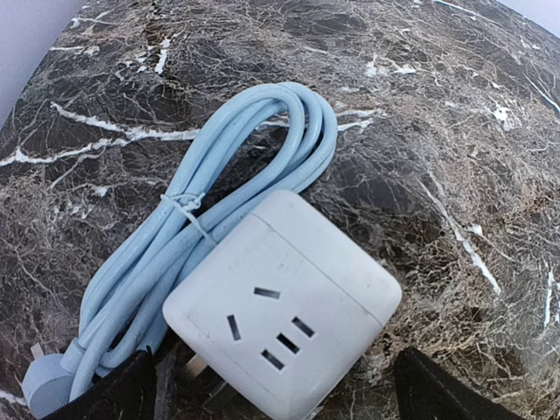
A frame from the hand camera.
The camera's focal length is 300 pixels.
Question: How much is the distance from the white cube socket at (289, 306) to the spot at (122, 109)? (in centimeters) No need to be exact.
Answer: 16 cm

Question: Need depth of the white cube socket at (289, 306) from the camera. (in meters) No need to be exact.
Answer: 0.08 m

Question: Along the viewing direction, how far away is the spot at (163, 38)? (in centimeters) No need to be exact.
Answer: 19 cm

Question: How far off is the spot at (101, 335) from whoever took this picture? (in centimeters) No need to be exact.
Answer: 10 cm

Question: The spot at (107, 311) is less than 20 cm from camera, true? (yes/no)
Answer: yes

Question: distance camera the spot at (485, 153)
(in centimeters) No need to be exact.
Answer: 17 cm

